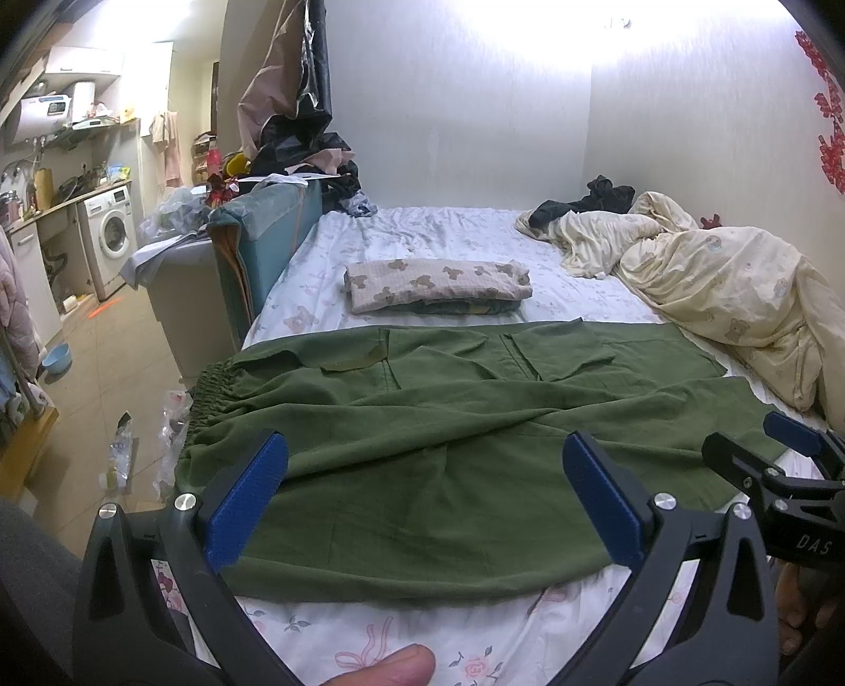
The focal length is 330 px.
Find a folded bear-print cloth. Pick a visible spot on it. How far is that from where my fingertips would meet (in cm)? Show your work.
Where the fingertips would meet: pixel (423, 423), depth ≈ 13.1 cm
Folded bear-print cloth: pixel (439, 285), depth ≈ 57.7 cm
Forward = object depth − fingertip depth = 57.7 − 13.1 = 44.6 cm
Right of the fingertips ≈ 2.7 cm
Down from the fingertips ≈ -12.9 cm
Distance = √(forward² + right² + down²) = √(44.6² + 2.7² + (-12.9)²) = 46.5 cm
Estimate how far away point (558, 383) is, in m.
0.423
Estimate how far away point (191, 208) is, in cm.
66.8
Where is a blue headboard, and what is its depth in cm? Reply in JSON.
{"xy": [264, 248], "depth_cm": 53.7}
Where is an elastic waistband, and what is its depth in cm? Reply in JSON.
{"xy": [209, 391], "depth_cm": 34.8}
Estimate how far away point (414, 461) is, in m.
0.292
